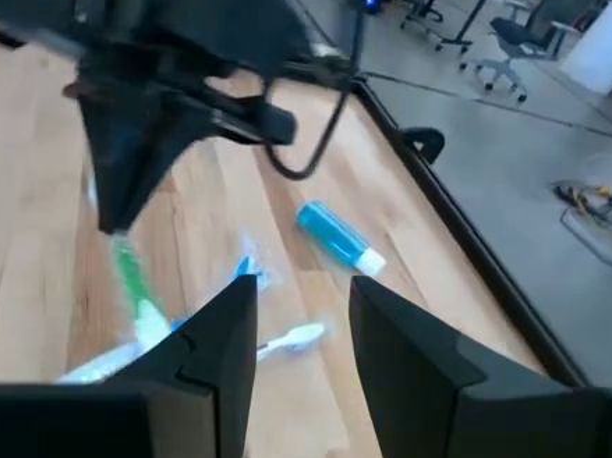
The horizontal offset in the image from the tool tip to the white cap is 9 centimeters to the right.
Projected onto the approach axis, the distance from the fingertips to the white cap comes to 27 centimeters.
